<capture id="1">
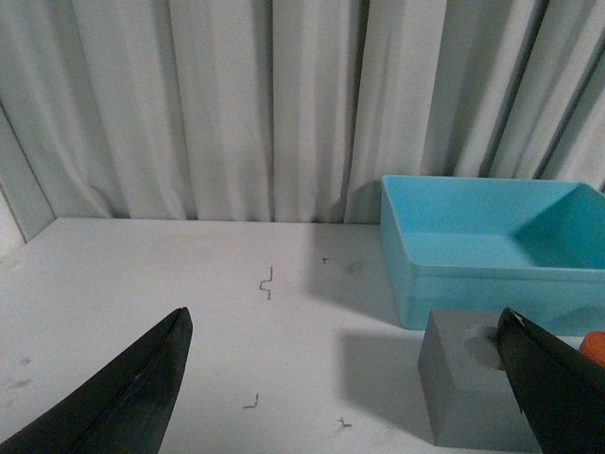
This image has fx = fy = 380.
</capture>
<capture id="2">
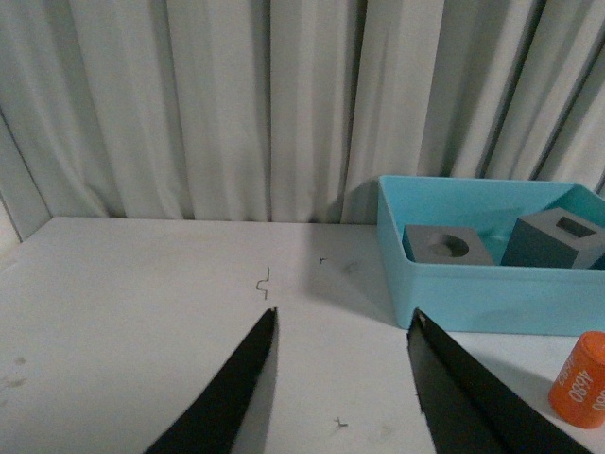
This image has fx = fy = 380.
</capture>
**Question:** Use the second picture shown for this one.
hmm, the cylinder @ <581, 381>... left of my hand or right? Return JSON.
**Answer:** {"estimate": "right"}

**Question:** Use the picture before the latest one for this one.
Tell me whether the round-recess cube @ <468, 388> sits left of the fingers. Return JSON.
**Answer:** {"estimate": false}

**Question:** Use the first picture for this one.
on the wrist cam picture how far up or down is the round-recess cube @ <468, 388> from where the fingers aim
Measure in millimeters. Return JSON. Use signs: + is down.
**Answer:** {"down_mm": 178}

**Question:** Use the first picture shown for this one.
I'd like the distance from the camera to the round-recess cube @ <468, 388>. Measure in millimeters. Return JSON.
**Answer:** {"estimate_mm": 288}

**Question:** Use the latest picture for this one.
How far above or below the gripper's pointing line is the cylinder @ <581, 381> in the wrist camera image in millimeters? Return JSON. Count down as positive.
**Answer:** {"down_mm": 212}

